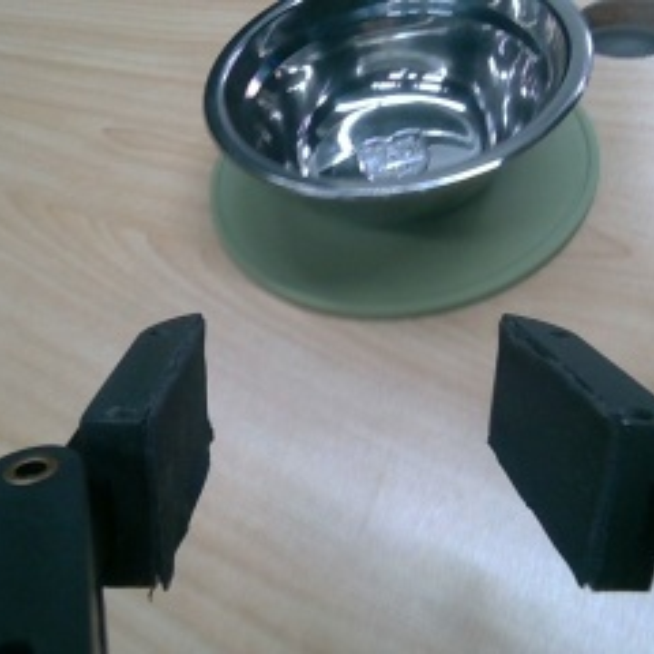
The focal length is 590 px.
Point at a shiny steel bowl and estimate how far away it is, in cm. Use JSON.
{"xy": [377, 99], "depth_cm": 26.1}
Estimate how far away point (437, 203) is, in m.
0.20
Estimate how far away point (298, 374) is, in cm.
20.8
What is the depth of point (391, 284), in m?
0.22
